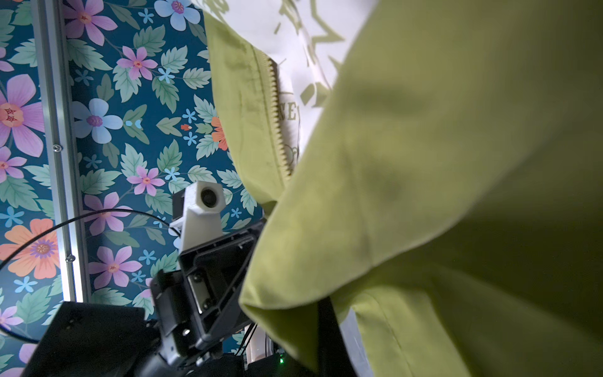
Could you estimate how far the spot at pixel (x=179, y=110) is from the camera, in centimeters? ~51.1cm.
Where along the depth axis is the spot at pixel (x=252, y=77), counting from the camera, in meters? ~0.155m.
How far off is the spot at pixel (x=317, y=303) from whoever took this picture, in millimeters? ~81mm.
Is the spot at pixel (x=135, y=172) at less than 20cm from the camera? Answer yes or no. No.
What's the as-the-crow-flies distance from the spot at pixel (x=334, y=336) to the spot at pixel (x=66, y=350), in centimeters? ~22.2cm.
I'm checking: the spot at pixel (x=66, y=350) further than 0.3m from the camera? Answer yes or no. No.
